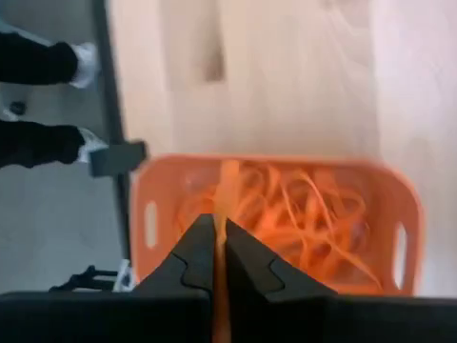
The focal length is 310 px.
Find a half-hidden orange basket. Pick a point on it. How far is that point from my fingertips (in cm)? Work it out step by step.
Where the fingertips would meet: pixel (217, 226), depth ≈ 10.9 cm
Half-hidden orange basket: pixel (355, 185), depth ≈ 19.4 cm
Ahead = object depth - fingertip depth = 19.4 - 10.9 = 8.5 cm
Right of the fingertips ≈ 9.6 cm
Down from the fingertips ≈ -1.1 cm
Straight-line distance = sqrt(ahead^2 + right^2 + down^2) = sqrt(8.5^2 + 9.6^2 + (-1.1)^2) = 12.9 cm
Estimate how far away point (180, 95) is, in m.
0.240
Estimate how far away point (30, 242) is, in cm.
149.7
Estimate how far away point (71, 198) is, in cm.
135.4
